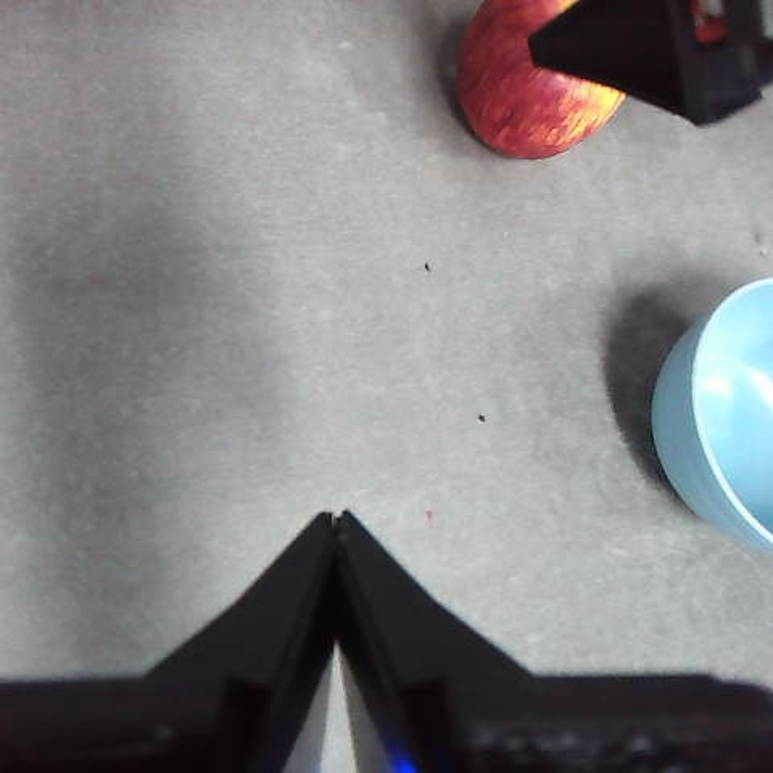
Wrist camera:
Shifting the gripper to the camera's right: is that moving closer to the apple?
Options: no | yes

yes

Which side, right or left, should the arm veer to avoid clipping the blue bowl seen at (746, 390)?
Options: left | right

left

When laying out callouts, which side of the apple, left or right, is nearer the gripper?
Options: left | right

left

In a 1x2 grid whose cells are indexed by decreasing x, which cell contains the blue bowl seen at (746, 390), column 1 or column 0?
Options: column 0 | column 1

column 0

